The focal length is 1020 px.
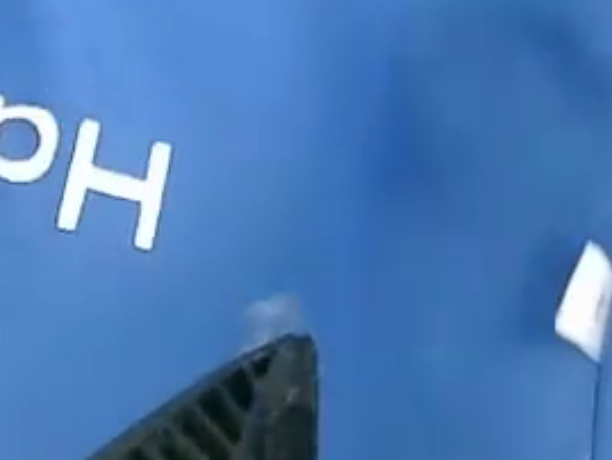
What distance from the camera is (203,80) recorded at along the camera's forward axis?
195mm

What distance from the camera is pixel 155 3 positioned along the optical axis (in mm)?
193

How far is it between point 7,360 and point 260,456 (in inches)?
3.62

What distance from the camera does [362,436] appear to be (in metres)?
0.20

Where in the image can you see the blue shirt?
[326, 87]

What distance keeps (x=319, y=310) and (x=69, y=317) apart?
0.05 m

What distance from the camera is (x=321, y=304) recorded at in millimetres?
200

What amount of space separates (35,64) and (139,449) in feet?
0.34

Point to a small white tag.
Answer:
(588, 299)

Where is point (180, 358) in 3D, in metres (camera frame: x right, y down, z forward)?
(-0.024, 0.024, 0.199)

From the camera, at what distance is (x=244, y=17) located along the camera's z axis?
19.5 cm

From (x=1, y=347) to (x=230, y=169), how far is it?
53 millimetres

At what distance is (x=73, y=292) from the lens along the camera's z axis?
195 mm

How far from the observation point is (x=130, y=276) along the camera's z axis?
19.6 centimetres

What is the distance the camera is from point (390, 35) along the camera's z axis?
19.6 centimetres

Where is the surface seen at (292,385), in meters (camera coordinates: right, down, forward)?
(-0.002, 0.019, 0.123)
